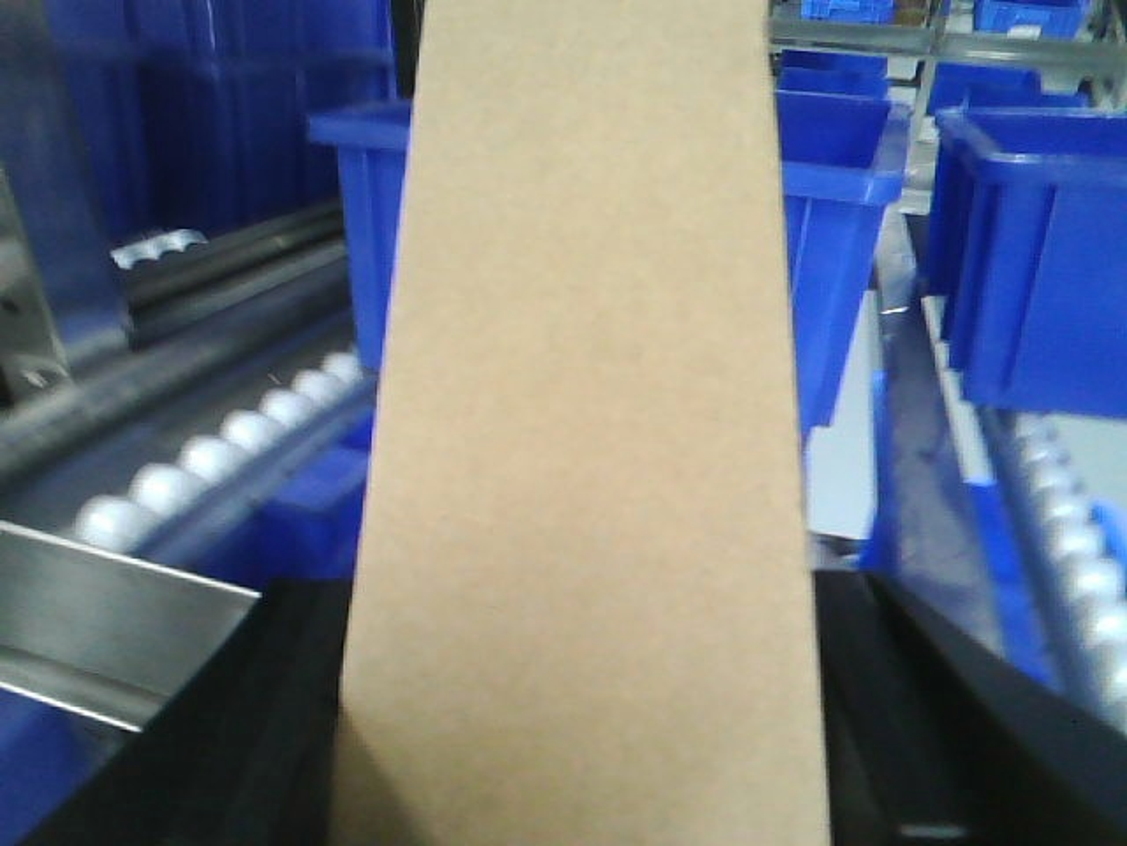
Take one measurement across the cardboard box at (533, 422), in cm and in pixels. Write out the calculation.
Actual span ≈ 4.5 cm
Opposite edges: (377, 422), (796, 422)
Span in pixels = 796 - 377 = 419 px
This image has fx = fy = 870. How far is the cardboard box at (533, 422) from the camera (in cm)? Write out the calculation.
Distance from the camera = focal length * actual span / span in pixels = 870 * 4.5 / 419 = 9.3 cm
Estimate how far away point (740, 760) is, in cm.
8.4
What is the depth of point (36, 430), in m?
0.477
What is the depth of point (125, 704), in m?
0.392
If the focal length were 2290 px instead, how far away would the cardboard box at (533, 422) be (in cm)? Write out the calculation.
Distance from the camera = focal length * actual span / span in pixels = 2290 * 4.5 / 419 = 24.6 cm
